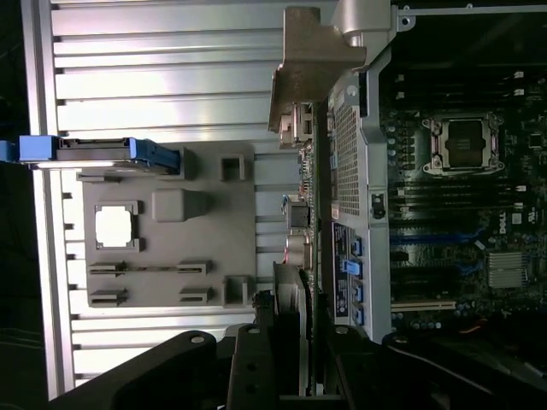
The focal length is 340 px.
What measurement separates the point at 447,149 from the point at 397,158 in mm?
61

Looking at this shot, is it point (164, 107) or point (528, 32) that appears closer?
point (528, 32)

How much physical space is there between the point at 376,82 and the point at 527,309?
1.192 feet

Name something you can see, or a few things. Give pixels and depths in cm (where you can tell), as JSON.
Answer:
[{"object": "tray", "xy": [172, 248], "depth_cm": 42.9}, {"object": "gpu", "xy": [308, 214]}, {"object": "drive", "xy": [95, 153], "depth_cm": 27.7}]

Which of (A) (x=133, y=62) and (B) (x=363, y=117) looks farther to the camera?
(A) (x=133, y=62)

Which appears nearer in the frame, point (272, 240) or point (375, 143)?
point (375, 143)

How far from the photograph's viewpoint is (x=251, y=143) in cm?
42.7

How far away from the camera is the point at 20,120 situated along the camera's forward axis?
1259 mm

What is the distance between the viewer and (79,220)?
0.434 metres

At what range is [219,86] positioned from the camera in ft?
1.398

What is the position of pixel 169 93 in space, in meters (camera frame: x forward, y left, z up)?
(0.427, 0.131, 0.148)

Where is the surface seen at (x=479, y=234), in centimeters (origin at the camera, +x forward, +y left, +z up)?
(41.6, -25.7, -3.1)

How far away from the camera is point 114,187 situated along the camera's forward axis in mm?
424

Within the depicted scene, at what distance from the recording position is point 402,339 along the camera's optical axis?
103 mm

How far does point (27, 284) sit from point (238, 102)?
131.0 centimetres

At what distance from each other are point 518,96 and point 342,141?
24.1cm

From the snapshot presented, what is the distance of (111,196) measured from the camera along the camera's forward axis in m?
0.425

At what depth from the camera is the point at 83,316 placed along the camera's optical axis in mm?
442
